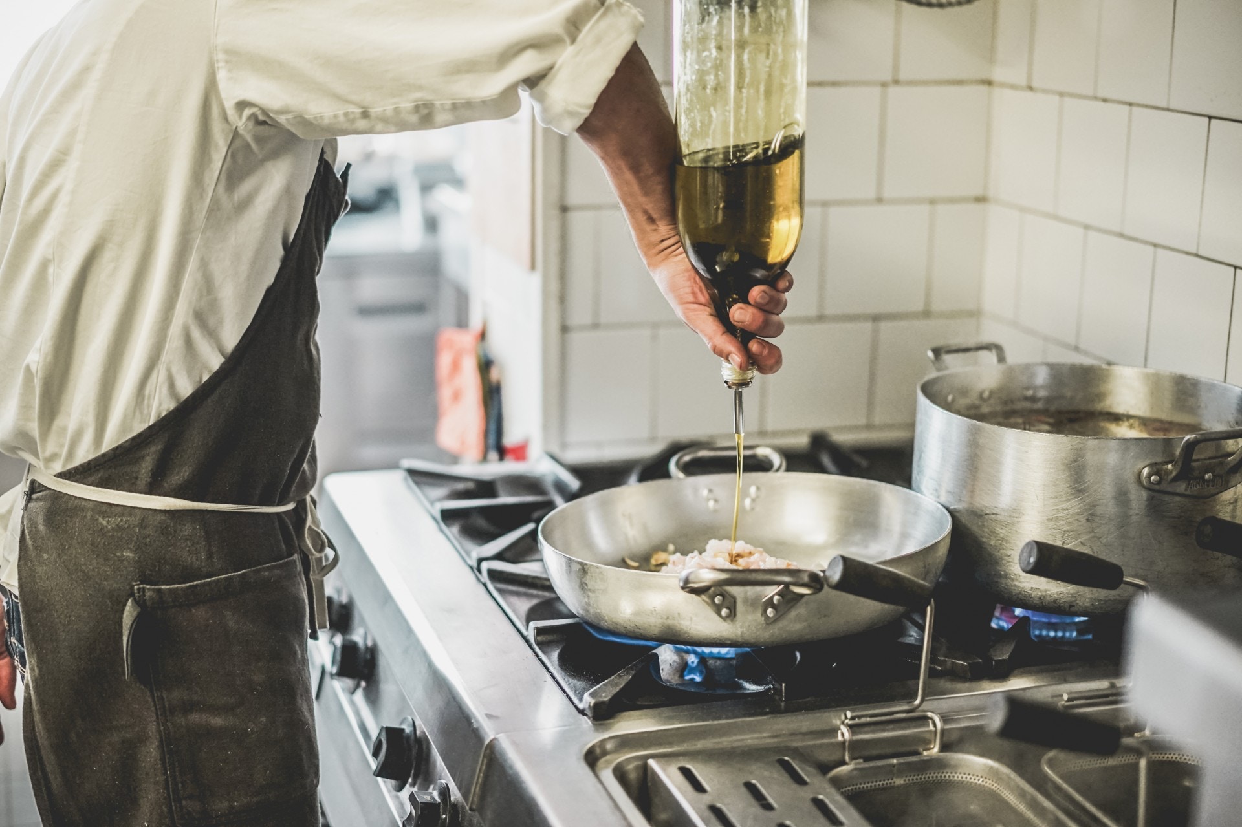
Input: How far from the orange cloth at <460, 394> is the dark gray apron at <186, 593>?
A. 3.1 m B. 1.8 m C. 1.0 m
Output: C
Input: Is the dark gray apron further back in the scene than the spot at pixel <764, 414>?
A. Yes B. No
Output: B
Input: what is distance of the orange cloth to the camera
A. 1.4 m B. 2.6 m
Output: B
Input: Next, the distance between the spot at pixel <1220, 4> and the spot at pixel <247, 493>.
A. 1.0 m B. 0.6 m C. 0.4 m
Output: A
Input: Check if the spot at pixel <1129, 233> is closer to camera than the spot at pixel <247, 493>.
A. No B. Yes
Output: A
